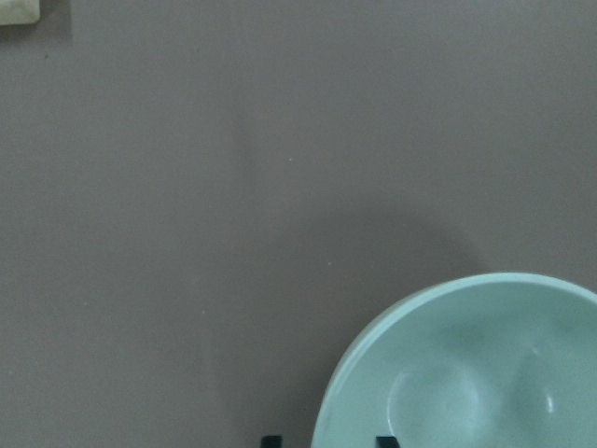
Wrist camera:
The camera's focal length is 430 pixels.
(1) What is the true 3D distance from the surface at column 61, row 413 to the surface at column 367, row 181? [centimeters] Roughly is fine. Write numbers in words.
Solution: seventeen centimetres
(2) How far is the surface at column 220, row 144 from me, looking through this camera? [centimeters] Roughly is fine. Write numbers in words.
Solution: twenty centimetres
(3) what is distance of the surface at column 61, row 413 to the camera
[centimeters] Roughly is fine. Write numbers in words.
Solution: nineteen centimetres
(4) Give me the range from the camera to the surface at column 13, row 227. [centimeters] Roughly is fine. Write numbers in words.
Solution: nineteen centimetres
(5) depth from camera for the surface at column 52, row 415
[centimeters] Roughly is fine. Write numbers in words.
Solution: nineteen centimetres
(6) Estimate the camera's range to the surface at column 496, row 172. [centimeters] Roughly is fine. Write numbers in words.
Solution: twenty centimetres
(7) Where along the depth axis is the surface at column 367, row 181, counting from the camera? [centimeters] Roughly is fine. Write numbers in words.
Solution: twenty centimetres
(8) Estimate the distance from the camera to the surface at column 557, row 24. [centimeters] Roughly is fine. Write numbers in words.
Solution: twenty-one centimetres
